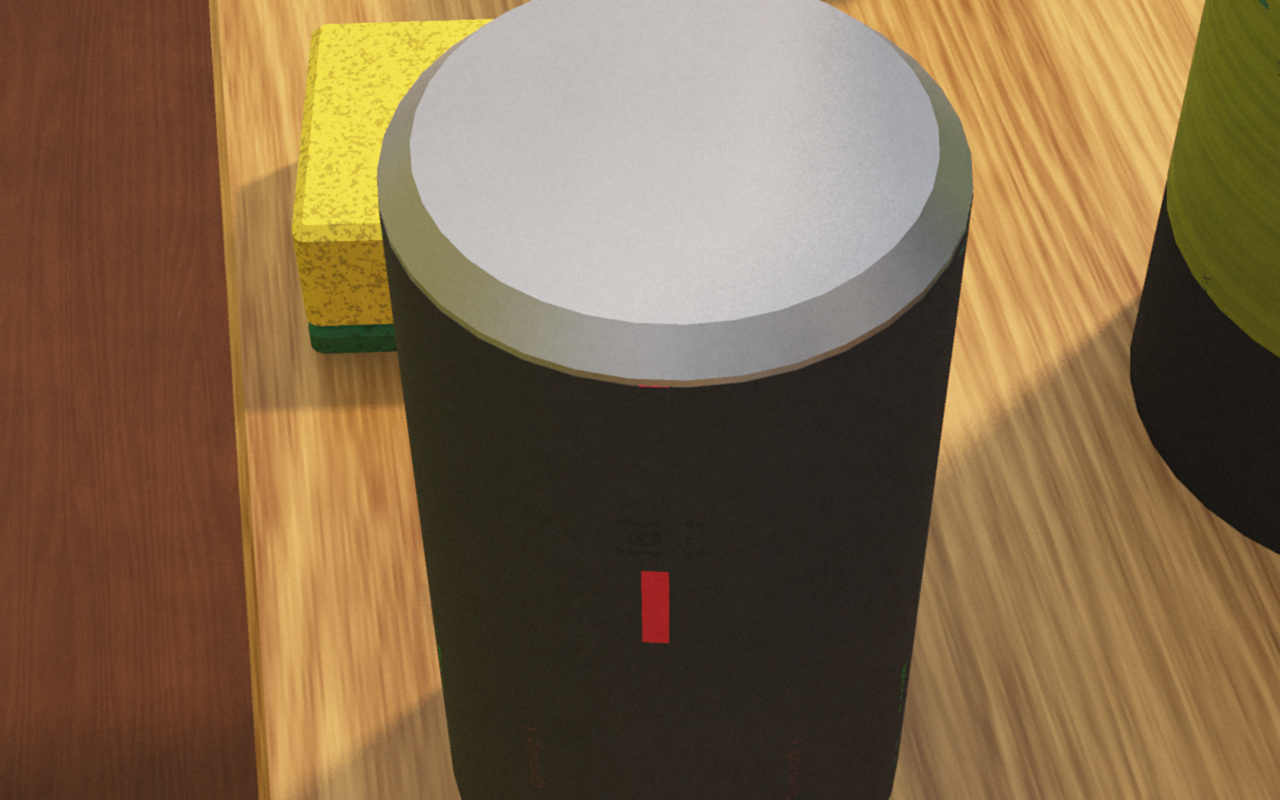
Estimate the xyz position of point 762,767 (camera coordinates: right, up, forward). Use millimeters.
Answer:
(15, -46, 284)

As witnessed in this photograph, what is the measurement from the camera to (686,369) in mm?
228

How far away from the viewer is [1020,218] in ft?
1.358

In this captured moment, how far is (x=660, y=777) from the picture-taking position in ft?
0.926

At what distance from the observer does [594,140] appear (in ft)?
0.808

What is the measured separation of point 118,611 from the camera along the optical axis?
1318 mm

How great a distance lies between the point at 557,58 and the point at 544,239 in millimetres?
30

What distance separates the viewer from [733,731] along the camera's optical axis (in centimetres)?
27.6

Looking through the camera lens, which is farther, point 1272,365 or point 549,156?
point 1272,365

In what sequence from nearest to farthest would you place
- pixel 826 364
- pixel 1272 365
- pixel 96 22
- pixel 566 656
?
pixel 826 364 → pixel 566 656 → pixel 1272 365 → pixel 96 22

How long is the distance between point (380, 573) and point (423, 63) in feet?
0.314

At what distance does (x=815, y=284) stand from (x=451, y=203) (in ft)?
0.132

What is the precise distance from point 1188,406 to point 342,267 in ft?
0.461

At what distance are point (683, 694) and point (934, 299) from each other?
0.060 m

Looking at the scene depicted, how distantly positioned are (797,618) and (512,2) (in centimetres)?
22.7

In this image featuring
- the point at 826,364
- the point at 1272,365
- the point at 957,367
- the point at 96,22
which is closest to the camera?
the point at 826,364

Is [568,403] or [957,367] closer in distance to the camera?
[568,403]

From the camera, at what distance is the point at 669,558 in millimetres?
249

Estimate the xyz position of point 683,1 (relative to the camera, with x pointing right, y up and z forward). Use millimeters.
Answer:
(5, 46, 262)

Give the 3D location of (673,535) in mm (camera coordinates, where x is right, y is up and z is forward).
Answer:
(4, -15, 246)

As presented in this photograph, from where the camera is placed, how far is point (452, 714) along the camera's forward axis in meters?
0.307

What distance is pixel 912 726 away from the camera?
340 mm

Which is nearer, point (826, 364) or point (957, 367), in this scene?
point (826, 364)
